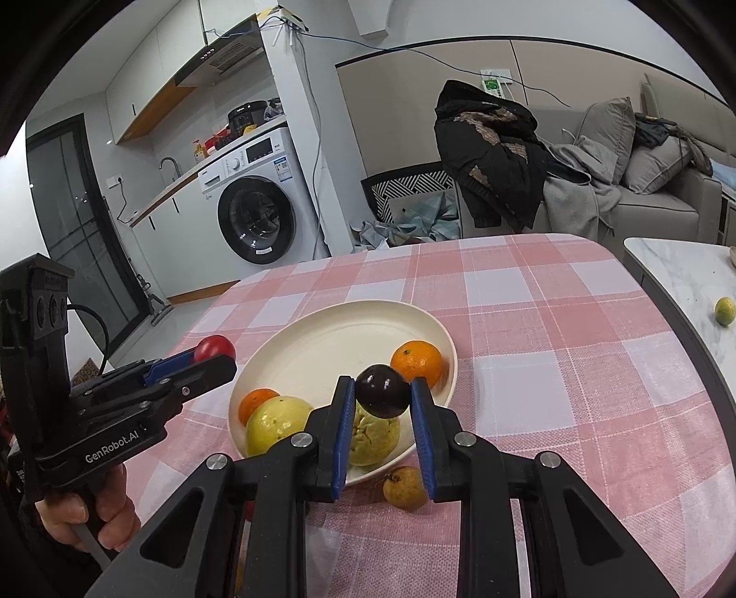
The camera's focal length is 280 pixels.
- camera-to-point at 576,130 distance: 1.002m
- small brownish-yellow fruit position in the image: 405,488
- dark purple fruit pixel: 383,390
